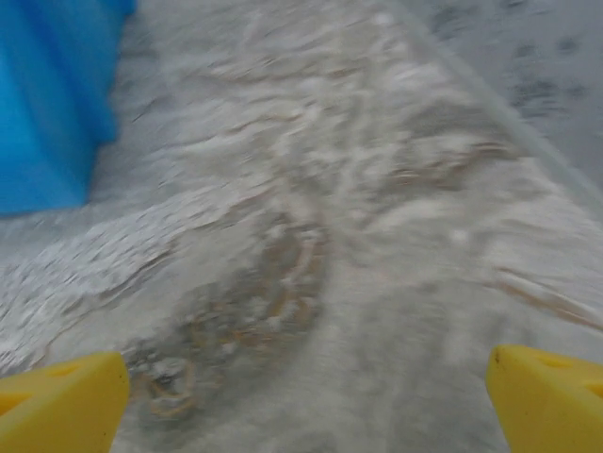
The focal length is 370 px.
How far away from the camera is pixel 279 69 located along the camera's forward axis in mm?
243

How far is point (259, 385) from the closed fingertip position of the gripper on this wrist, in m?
0.052

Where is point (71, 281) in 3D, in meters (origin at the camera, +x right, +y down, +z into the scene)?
(-0.100, 0.024, 0.157)

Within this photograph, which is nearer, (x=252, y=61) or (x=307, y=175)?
(x=307, y=175)

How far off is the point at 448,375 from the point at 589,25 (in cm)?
23.9

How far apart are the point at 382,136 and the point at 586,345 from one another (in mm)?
137

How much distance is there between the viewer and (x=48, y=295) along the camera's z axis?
153mm

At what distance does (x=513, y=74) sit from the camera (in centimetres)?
29.0

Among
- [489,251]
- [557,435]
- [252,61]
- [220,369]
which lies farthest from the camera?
[252,61]

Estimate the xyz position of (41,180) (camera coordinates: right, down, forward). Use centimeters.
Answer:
(-9.9, -1.8, 13.8)

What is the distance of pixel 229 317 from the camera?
15.0 cm

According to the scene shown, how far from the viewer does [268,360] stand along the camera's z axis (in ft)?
0.464

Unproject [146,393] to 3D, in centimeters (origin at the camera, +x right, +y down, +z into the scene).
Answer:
(-5.7, 6.1, 13.4)

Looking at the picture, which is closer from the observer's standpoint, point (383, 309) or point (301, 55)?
point (383, 309)

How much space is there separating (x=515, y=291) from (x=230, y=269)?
4.93 inches

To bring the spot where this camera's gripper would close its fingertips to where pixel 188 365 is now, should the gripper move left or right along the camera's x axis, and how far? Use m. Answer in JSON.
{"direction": "left", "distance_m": 0.045}

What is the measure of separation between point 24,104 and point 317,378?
0.138 metres

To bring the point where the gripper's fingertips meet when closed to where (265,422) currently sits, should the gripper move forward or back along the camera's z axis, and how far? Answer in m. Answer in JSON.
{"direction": "forward", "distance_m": 0.036}

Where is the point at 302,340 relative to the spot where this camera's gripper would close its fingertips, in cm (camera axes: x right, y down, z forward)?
(-0.1, 0.9, 5.3)

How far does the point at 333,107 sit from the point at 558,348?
0.546ft

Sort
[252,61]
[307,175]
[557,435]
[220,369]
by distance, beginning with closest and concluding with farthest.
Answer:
[557,435] → [220,369] → [307,175] → [252,61]

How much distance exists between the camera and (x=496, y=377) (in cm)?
9.0

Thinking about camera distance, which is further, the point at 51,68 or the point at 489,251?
the point at 489,251

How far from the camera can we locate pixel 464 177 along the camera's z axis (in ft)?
0.637

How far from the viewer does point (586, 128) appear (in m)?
0.251

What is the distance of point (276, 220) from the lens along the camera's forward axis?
0.177m

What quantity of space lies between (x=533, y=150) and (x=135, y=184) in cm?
21.8
